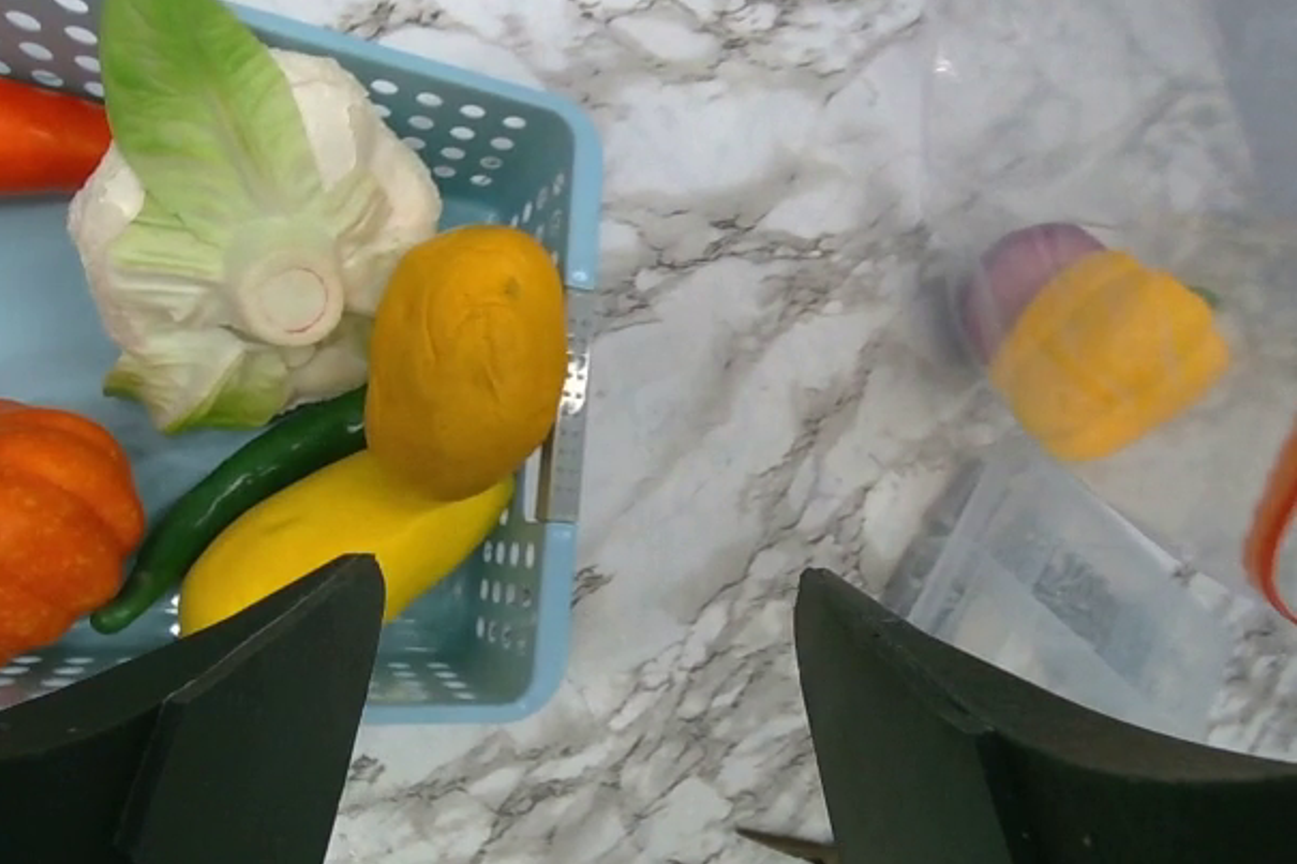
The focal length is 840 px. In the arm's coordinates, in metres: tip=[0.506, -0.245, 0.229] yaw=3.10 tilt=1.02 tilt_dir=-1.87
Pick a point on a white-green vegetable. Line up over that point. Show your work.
White-green vegetable: at (247, 217)
Where the gripper would land: (427, 578)
Error right in the image ≈ -0.060 m
Error up in the image ≈ 0.104 m
Image right, in the arm's axes = (cos(yaw), sin(yaw)) = (cos(3.10), sin(3.10)) = (-0.999, 0.042)
Image up, in the arm's axes = (-sin(yaw), cos(yaw)) = (-0.042, -0.999)
Move = error right × image right + error up × image up = -0.060 × (-0.999, 0.042) + 0.104 × (-0.042, -0.999) = (0.056, -0.106) m
Goal = tip + move = (0.506, -0.245) + (0.056, -0.106) = (0.562, -0.351) m
Distance to move = √(0.056² + (-0.106)²) = 0.120 m
Lined up before the move (within 0.02 m)? 0.120 ≥ 0.02, so no
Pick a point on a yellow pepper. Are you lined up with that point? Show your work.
Yellow pepper: at (1113, 346)
Where the gripper would land: (427, 578)
Error right in the image ≈ 0.273 m
Error up in the image ≈ 0.095 m
Image right, in the arm's axes = (cos(yaw), sin(yaw)) = (cos(3.10), sin(3.10)) = (-0.999, 0.042)
Image up, in the arm's axes = (-sin(yaw), cos(yaw)) = (-0.042, -0.999)
Move = error right × image right + error up × image up = 0.273 × (-0.999, 0.042) + 0.095 × (-0.042, -0.999) = (-0.277, -0.083) m
Goal = tip + move = (0.506, -0.245) + (-0.277, -0.083) = (0.229, -0.328) m
Distance to move = √((-0.277)² + (-0.083)²) = 0.289 m
Lined up (within 0.02 m)? 0.289 ≥ 0.02, so no
